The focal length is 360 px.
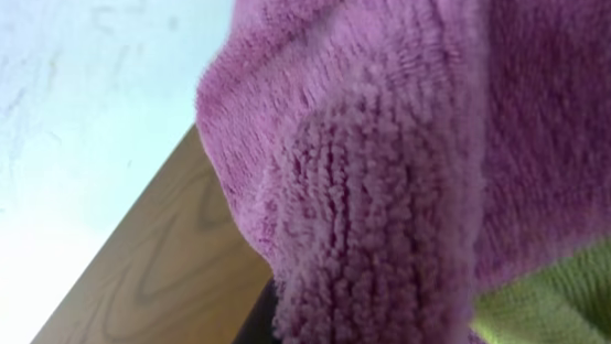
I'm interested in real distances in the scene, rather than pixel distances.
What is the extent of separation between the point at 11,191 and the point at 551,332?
18.68 inches

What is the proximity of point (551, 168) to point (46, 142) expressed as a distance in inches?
15.55

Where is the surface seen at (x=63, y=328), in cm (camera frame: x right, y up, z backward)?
(-37.5, -24.2, -53.1)

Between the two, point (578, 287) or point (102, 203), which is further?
point (102, 203)

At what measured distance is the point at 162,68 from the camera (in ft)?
0.979

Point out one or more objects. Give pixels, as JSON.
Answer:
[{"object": "cloth", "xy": [379, 163]}]

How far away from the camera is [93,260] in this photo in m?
0.475

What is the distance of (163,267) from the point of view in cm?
31.8

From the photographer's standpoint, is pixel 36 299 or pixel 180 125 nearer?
pixel 180 125

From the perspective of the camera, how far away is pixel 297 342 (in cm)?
6.4

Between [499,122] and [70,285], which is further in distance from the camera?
[70,285]

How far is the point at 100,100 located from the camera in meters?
0.308

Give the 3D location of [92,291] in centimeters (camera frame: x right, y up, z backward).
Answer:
(-28.2, -15.8, -45.7)

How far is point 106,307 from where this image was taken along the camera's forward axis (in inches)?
16.08

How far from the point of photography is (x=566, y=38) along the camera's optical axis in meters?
0.077

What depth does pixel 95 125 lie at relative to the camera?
1.076ft
